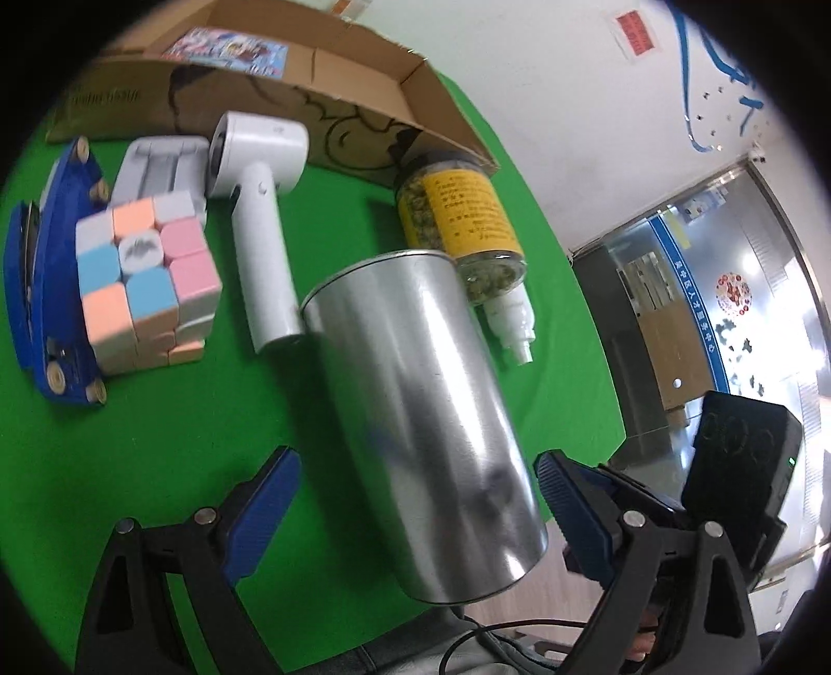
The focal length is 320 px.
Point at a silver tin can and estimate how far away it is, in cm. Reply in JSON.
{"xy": [426, 431], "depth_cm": 12.6}
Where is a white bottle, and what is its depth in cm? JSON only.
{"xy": [512, 322], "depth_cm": 27.4}
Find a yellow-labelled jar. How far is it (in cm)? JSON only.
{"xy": [461, 218], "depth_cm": 21.3}
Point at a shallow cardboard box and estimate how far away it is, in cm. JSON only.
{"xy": [363, 120], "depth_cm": 18.8}
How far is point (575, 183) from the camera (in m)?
1.280
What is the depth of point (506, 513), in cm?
12.1
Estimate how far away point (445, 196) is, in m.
0.219
